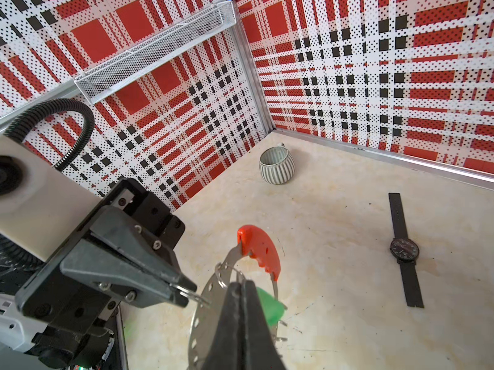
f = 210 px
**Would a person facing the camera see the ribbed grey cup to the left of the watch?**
no

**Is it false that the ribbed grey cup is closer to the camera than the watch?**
yes

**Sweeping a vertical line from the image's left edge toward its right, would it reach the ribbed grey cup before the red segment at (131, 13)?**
no

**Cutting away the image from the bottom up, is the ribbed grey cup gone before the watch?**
no

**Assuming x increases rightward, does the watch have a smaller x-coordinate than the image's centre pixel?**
no

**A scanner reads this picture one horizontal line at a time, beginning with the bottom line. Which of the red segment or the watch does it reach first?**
the watch

